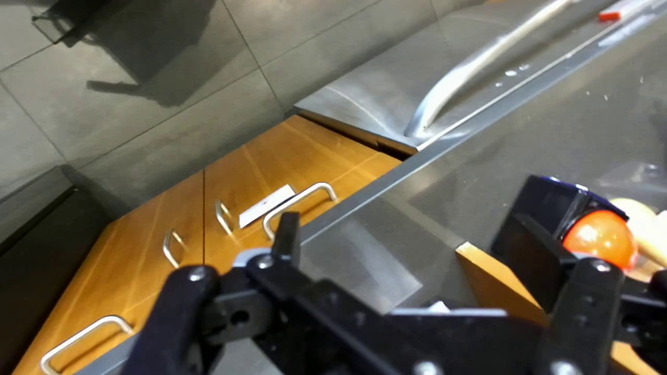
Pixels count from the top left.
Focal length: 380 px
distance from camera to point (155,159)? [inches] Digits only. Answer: 40.8
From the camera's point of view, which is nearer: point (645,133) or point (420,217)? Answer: point (420,217)
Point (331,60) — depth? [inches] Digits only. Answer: 44.5
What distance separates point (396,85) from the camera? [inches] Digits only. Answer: 29.3
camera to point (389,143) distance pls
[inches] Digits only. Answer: 21.0
